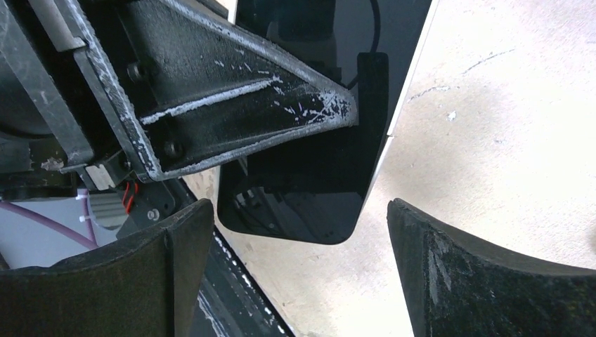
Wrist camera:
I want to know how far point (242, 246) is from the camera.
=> It's 309mm away.
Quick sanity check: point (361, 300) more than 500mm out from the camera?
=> no
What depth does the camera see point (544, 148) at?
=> 199mm from the camera.
